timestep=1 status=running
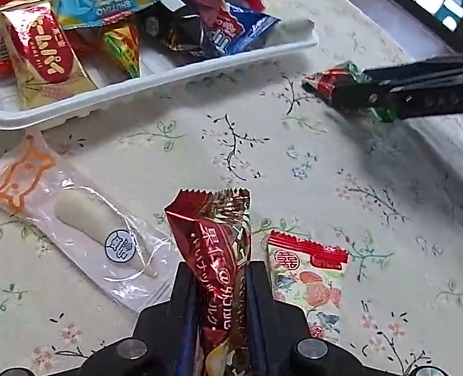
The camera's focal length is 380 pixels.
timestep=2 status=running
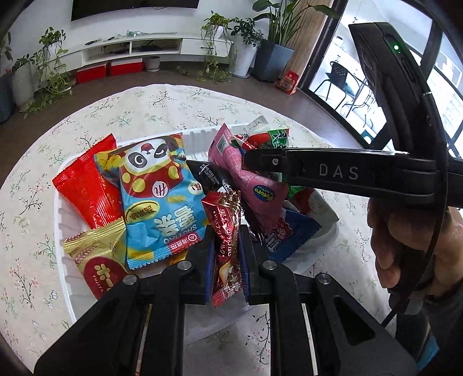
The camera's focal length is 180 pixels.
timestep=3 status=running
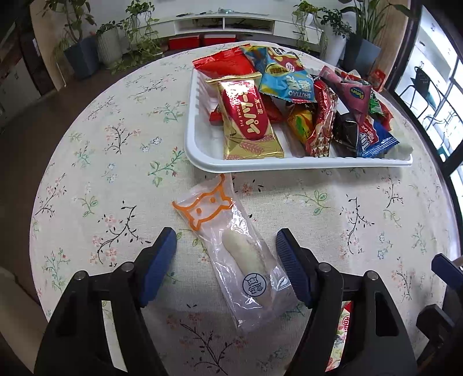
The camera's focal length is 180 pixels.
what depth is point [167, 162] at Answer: 130 millimeters
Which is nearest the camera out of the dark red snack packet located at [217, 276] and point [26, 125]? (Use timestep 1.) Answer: the dark red snack packet located at [217, 276]
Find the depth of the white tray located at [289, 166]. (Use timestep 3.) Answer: 94 millimeters
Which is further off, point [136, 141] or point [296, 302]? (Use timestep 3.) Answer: point [136, 141]
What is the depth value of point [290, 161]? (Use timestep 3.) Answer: 93 millimeters
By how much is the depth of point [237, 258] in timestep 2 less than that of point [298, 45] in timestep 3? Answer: 1178 millimeters
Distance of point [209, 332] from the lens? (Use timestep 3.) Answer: 75 millimeters
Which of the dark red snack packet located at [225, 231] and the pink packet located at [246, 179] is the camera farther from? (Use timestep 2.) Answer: the pink packet
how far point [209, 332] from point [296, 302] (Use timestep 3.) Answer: 54 millimeters
